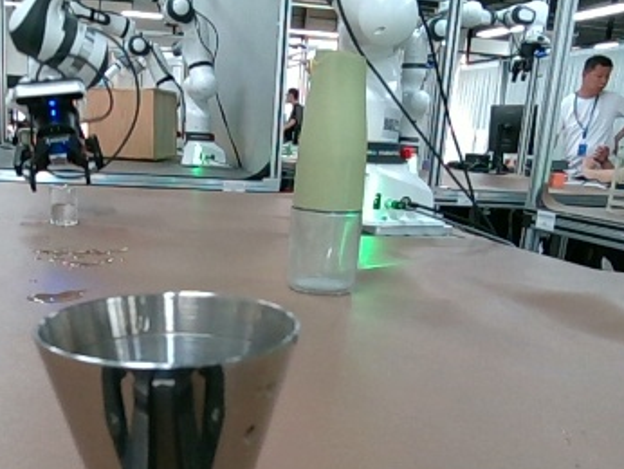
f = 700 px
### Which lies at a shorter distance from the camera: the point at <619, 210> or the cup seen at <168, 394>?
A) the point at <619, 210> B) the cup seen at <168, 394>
B)

